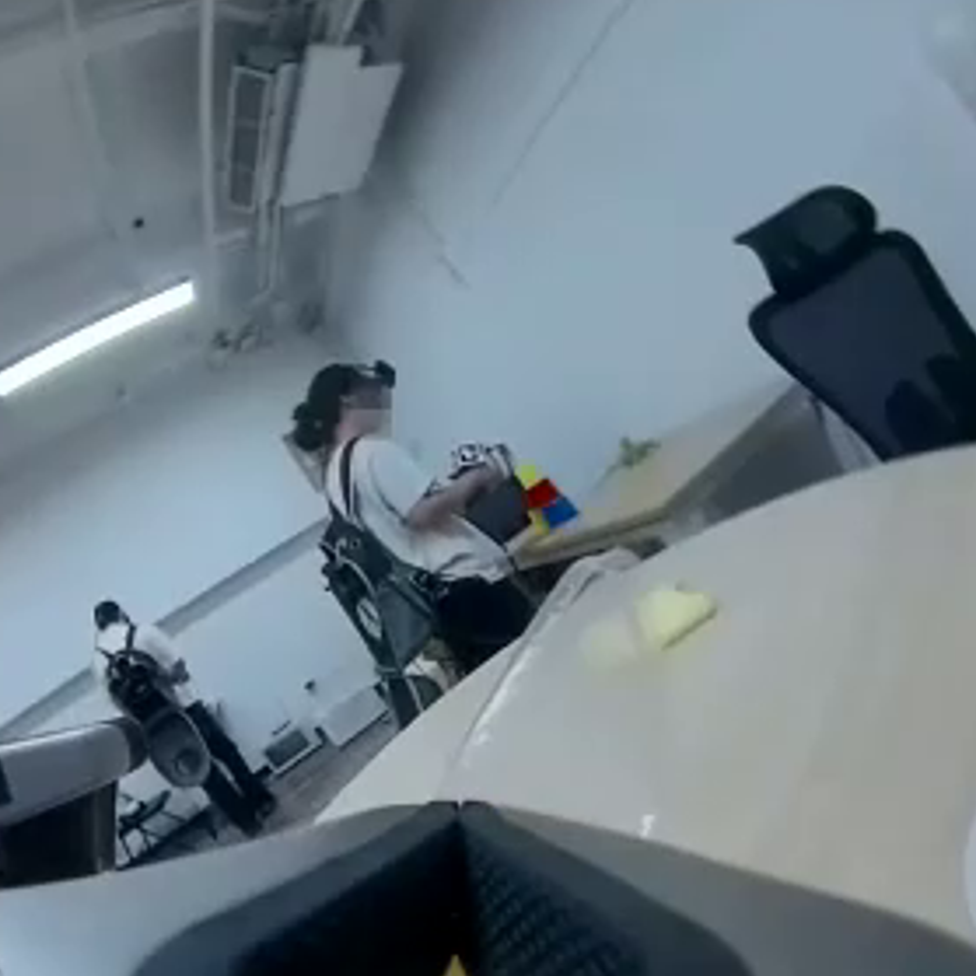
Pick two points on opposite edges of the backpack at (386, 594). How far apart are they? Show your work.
Real span ~ 48.8 cm
Edges: (329, 494), (419, 652)
Span in the image = sqrt((419 - 329)**2 + (652 - 494)**2) = 182 px
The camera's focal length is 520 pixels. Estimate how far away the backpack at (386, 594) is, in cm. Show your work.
Depth = focal length * real span / span in the image = 520 * 48.8 / 182 = 139.4 cm
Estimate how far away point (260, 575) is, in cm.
379.1
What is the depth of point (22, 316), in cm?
242.7
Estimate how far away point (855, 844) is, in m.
0.206
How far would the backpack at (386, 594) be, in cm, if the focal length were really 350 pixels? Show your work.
Depth = focal length * real span / span in the image = 350 * 48.8 / 182 = 93.8 cm
